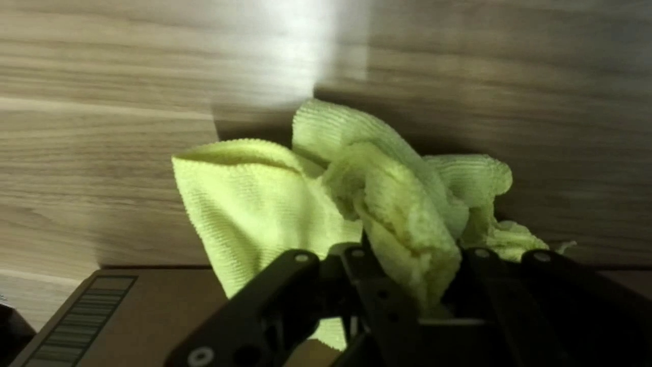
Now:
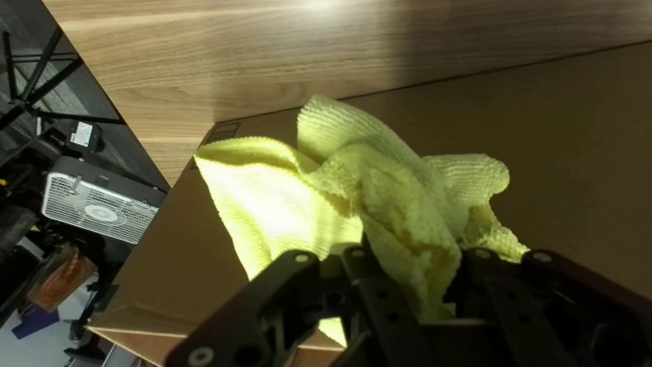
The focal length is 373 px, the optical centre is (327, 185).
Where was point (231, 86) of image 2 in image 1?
[123, 220]
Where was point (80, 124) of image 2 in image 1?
out of view
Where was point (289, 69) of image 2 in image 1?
hidden
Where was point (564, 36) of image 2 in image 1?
out of view
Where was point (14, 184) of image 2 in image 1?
out of view
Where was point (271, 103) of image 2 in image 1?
[192, 253]
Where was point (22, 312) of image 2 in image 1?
out of view
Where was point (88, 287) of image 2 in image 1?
out of view
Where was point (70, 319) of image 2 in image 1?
out of view
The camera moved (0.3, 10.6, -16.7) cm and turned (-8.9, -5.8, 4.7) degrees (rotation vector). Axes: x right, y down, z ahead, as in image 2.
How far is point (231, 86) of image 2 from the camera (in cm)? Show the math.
Match in image 1: (123, 220)
Lens distortion: small
Without the rotation = (123, 220) rotated by (8.9, 5.8, -4.7) degrees = (172, 176)
Disparity in y = 176 − 86 = 90 px
Pixels from centre = 176 − 185 = -9 px
Depth = (focal length × move down − pixels from centre × move ahead) / disparity = (373 × 10.6 − (-9) × (-16.7)) / 90 = (3953.8 − 150.3) / 90 = 3803.5 / 90 = 42.3 cm
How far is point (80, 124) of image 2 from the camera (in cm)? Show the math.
Match in image 1: out of view, so can't triangulate
Depth ≈ 164.9 cm
